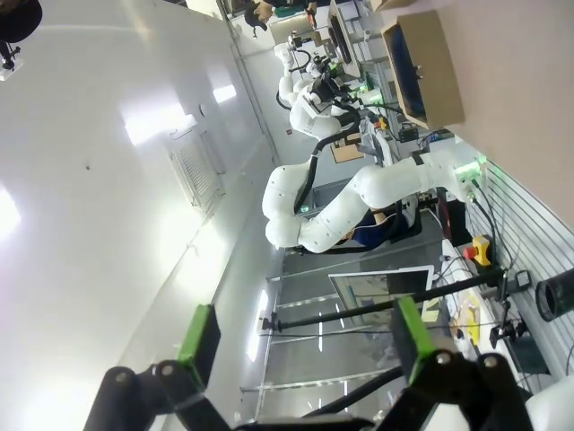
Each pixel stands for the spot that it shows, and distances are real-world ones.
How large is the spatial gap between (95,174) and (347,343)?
2.81 m

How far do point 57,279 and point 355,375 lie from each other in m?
2.63

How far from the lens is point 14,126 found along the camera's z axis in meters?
1.23

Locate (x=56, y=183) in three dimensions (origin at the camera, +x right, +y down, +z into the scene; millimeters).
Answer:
(-1299, -212, 1486)

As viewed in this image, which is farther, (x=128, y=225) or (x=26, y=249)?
(x=128, y=225)

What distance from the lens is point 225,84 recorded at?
174.56 inches

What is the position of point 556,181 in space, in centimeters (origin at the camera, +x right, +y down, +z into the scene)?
(34.3, -5.0, 30.6)

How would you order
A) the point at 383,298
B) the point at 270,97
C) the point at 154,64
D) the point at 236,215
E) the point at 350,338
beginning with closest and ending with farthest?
1. the point at 383,298
2. the point at 154,64
3. the point at 350,338
4. the point at 236,215
5. the point at 270,97

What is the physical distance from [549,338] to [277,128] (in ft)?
18.49

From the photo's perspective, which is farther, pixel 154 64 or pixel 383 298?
pixel 154 64

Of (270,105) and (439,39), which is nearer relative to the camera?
(439,39)

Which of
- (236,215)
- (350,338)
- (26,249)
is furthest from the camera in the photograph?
(236,215)

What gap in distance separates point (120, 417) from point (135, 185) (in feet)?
7.76

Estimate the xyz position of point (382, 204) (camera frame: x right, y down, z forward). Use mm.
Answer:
(278, -49, 907)

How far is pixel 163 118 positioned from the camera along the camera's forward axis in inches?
106.80

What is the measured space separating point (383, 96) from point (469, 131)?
5.737 feet

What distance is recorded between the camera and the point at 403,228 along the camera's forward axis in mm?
2847

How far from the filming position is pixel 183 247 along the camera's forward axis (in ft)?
8.36

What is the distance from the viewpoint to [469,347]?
3.078 ft

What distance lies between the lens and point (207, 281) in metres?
2.73

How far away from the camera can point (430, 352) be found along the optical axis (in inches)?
3.74

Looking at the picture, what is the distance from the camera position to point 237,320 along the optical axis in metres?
3.01

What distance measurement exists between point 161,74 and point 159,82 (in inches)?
4.85
